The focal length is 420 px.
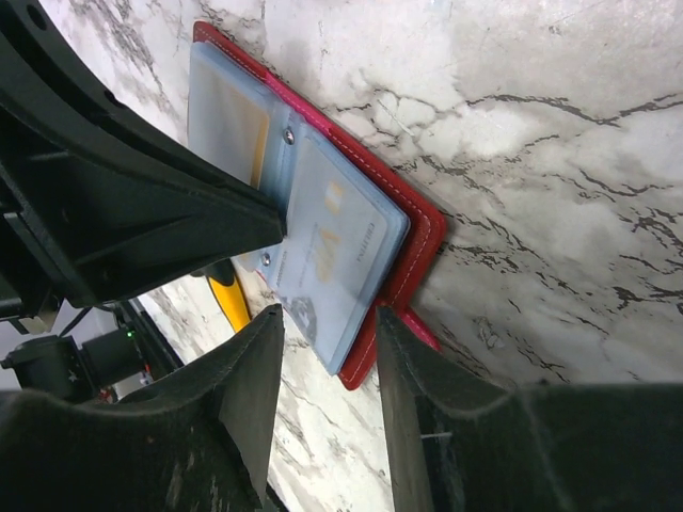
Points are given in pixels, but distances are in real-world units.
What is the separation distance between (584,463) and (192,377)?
73 mm

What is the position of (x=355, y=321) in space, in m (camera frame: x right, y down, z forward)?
(0.004, 0.024, 0.163)

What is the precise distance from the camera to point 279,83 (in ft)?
0.542

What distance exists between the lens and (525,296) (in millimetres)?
119

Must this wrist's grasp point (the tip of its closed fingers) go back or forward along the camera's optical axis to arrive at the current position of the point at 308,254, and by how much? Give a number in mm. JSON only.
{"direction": "forward", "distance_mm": 28}

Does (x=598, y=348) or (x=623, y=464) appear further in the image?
(x=598, y=348)

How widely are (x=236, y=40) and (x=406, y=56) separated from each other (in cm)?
9.6

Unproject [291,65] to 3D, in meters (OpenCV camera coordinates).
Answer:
(-0.020, -0.075, 0.161)

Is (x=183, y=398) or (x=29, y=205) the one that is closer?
(x=183, y=398)

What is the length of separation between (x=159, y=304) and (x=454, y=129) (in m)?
0.394

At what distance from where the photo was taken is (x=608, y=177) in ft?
0.308

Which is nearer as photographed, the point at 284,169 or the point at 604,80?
the point at 604,80

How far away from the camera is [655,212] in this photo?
8.9 centimetres

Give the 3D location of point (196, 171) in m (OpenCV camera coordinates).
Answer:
(-0.060, -0.036, 0.170)

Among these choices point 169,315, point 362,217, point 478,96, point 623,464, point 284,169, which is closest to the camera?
point 623,464

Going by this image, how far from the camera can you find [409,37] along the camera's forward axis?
0.394 ft

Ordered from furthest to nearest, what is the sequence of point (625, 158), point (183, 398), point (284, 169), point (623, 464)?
point (284, 169) → point (625, 158) → point (183, 398) → point (623, 464)

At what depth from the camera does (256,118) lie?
170mm

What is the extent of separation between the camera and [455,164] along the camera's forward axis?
12.2cm

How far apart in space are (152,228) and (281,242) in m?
0.052

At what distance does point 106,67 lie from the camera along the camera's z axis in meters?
0.321

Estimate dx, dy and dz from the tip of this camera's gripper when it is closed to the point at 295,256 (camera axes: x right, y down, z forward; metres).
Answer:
(-0.016, -0.021, 0.037)

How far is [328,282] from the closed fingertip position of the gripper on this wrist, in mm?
24

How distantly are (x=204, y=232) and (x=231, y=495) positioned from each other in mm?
109

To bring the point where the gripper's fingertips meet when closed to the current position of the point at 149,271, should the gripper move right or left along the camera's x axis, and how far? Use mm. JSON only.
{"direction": "left", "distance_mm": 74}

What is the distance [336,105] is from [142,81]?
194 mm

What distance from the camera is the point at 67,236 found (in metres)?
0.146
